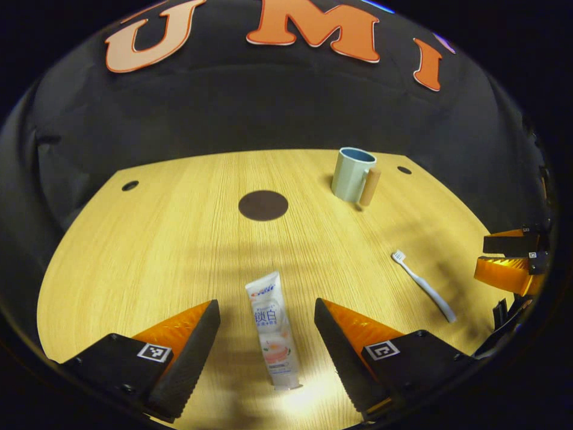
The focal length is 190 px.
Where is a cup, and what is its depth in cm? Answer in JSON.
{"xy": [355, 176], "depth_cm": 28.5}
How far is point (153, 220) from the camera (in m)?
0.29
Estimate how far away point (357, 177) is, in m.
0.28
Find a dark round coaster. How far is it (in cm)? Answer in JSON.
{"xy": [262, 203], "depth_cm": 31.5}
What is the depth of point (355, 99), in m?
0.37
